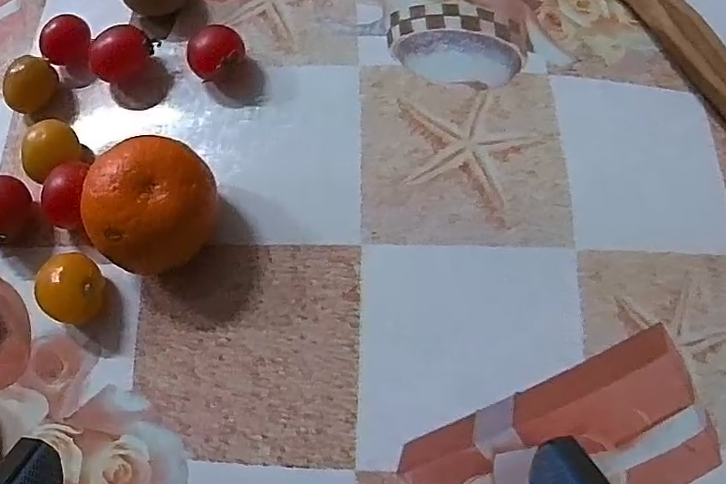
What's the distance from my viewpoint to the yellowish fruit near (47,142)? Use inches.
6.5
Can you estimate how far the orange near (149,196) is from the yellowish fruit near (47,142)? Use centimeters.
5.3
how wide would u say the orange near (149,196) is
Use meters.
0.037
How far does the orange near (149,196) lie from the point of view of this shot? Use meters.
0.140
